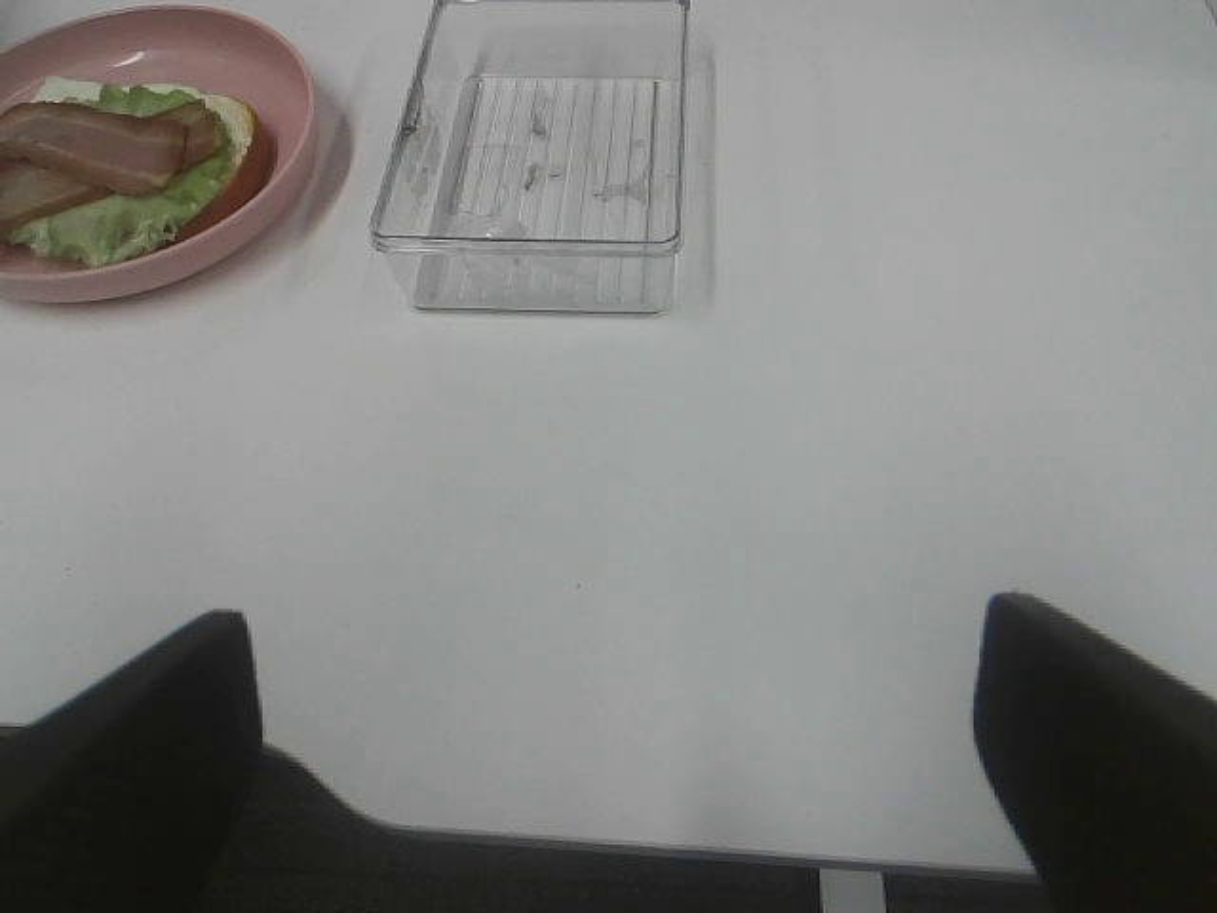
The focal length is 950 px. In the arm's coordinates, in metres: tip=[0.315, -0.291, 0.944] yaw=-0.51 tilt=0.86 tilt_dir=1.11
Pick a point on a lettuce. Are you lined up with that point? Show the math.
Lettuce: pixel (111, 229)
Where the gripper would land if lowered straight down: (628, 830)
Offset right in the picture ~ -0.233 m
Offset up in the picture ~ 0.257 m
Picture right, in the arm's axes = (cos(yaw), sin(yaw)) = (cos(-0.51), sin(-0.51)) = (0.873, -0.488)
Picture up, in the arm's axes = (-sin(yaw), cos(yaw)) = (0.488, 0.873)
Move = offset right * picture right + offset up * picture up = -0.233 * (0.873, -0.488) + 0.257 * (0.488, 0.873) = (-0.078, 0.338) m
New position = tip + move = (0.315, -0.291) + (-0.078, 0.338) = (0.237, 0.047) m
Length of the move = sqrt((-0.078)**2 + 0.338**2) = 0.347 m
Lined up (within 0.02 m)? 0.347 >= 0.02, so no
